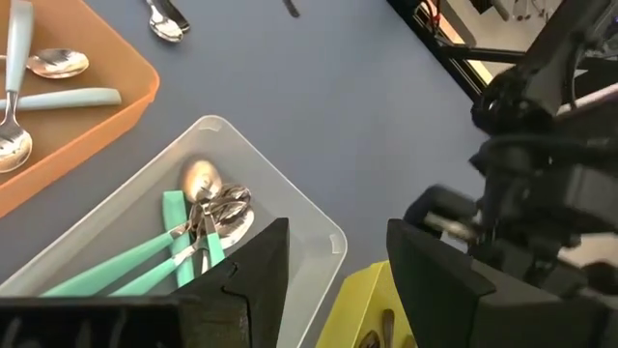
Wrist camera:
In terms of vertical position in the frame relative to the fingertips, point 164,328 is further down.
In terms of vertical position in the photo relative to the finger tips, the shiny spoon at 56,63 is further up.
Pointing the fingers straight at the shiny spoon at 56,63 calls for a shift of 23.4 cm to the left and 5.7 cm up.
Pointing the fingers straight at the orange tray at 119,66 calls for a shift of 18.3 cm to the left and 5.4 cm up.
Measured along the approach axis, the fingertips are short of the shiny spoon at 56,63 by 19.0 cm.
